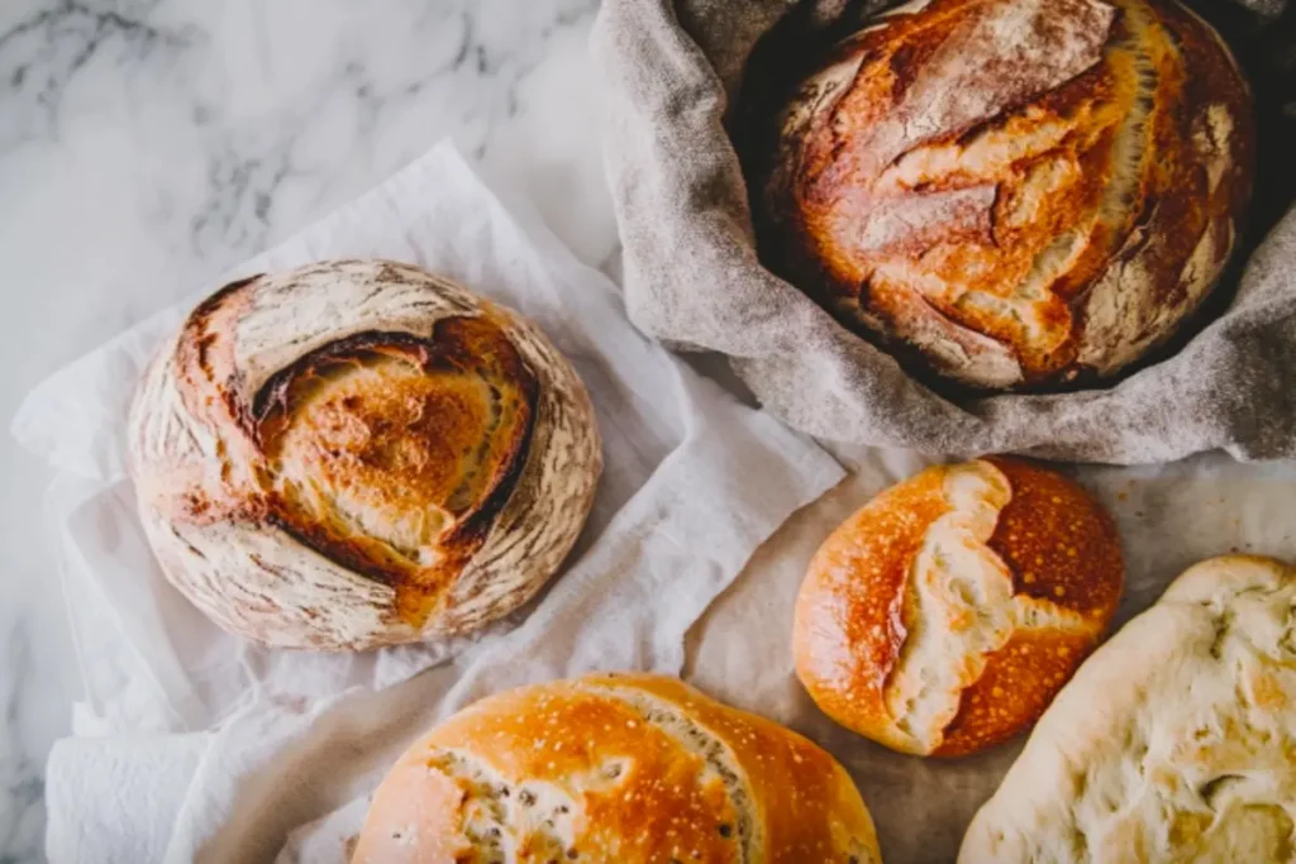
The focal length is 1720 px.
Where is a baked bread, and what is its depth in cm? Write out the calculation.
Pixel: (360, 454)
Edge pixels: (133, 450), (600, 463)
Span in the image = sqrt((600 - 133)^2 + (463 - 450)^2) = 467 px
Physical span ≈ 21.5 cm
Depth = focal length * physical span / span in the image = 1720 * 21.5 / 467 = 79.2 cm
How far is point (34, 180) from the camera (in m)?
0.92
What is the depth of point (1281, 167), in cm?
83.4
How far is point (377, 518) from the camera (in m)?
0.78
